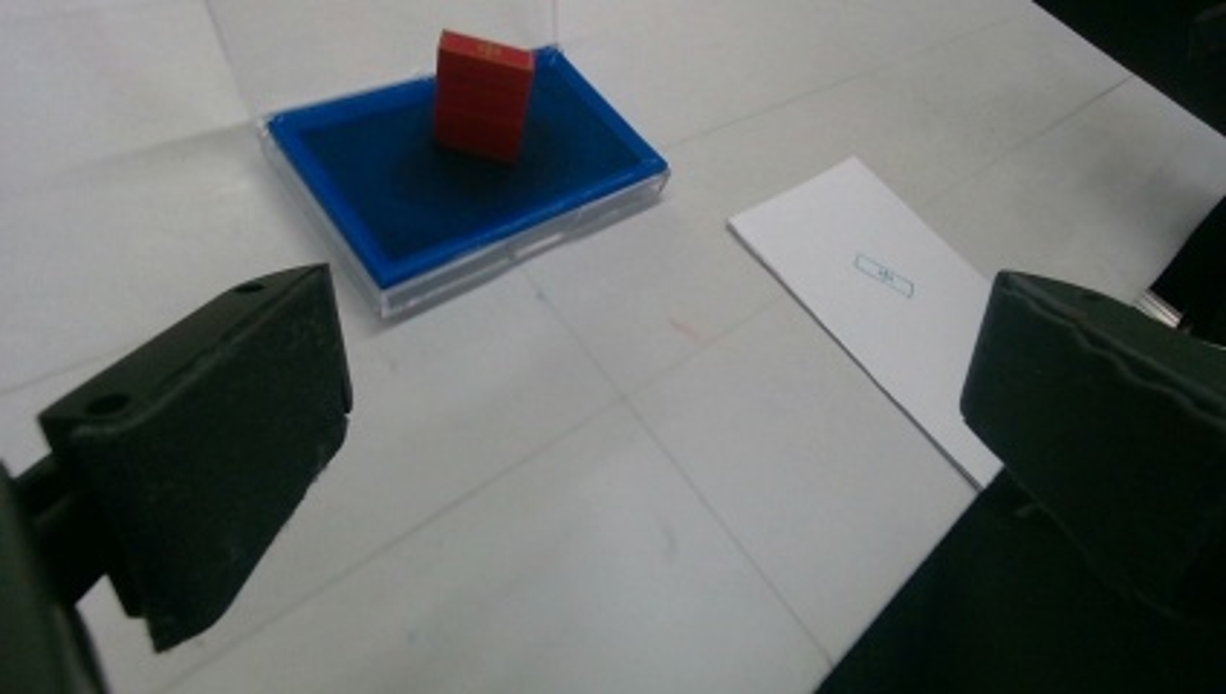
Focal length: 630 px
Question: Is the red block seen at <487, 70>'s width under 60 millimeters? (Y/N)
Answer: Y

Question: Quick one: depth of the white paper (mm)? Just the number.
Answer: 290

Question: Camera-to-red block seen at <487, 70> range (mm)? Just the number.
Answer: 212

